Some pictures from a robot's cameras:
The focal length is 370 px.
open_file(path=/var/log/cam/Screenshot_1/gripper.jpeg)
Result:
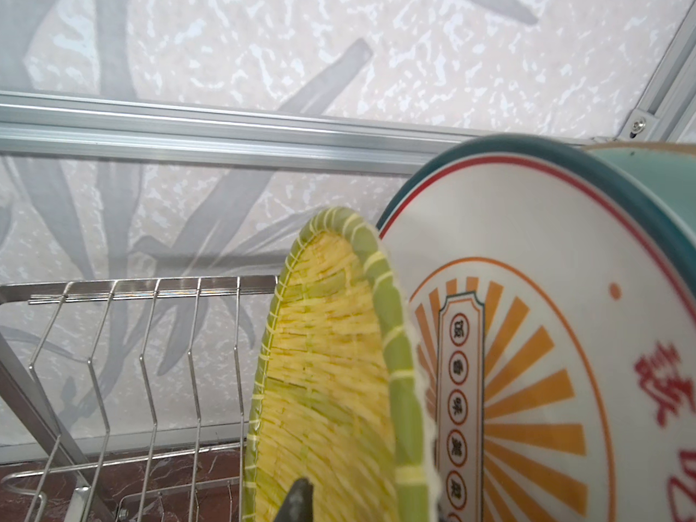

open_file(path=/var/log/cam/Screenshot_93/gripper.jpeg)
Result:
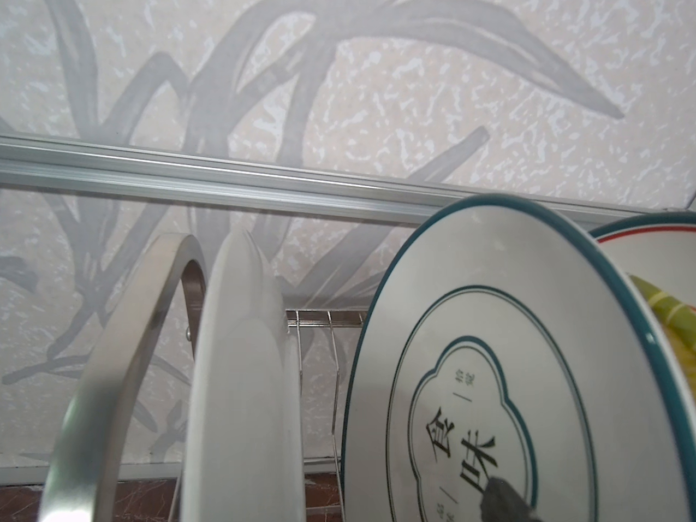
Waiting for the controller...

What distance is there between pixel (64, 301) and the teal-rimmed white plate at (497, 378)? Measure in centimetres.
That's roughly 42.5cm.
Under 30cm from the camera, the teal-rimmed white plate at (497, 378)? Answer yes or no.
yes
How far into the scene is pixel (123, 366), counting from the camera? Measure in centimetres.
Estimated at 10.7cm.
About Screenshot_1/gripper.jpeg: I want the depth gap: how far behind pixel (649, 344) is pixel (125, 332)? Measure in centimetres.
Around 33.1cm deeper.
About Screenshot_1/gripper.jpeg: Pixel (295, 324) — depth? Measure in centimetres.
17.6cm or so.
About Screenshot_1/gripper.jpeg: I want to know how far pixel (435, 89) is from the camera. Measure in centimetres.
Approximately 31.4cm.
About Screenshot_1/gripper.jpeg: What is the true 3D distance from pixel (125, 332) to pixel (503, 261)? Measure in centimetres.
Somewhere around 41.3cm.
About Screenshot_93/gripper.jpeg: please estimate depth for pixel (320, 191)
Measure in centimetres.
33.3cm.
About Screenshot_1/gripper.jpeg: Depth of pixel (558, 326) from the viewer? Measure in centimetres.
The depth is 10.5cm.
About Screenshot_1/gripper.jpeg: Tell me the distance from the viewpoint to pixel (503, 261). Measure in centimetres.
The depth is 12.9cm.
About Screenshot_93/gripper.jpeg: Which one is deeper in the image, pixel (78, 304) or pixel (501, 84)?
Probably pixel (78, 304).
